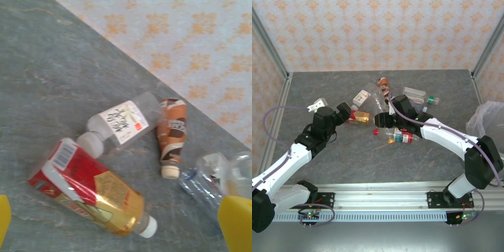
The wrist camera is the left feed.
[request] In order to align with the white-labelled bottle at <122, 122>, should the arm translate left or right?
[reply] right
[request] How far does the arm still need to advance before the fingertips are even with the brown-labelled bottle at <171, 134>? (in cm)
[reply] 29.6
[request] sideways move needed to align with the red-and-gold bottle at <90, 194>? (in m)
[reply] 0.027 to the left
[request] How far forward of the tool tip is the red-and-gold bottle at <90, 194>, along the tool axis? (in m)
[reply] 0.110
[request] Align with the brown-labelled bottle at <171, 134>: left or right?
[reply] right
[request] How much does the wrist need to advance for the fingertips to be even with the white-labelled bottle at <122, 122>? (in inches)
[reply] 9.2
